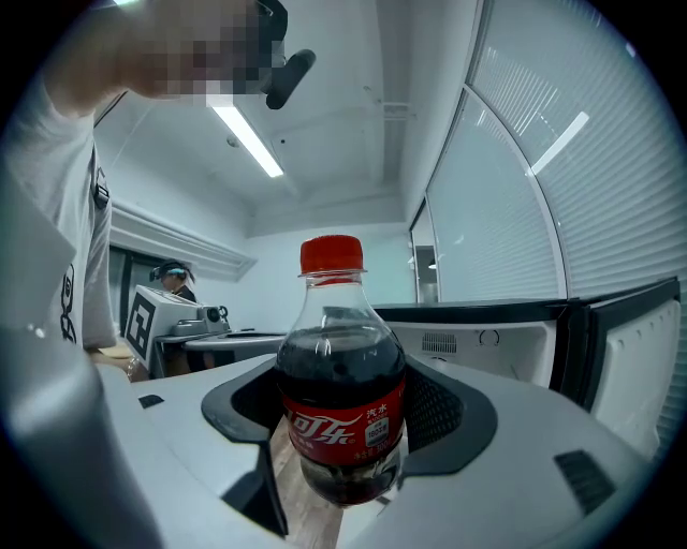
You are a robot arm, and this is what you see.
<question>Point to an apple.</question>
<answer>No apple visible.</answer>
<question>How far is the cola bottle near [341, 397] from me, looking through this camera?</question>
<answer>0.06 metres.</answer>
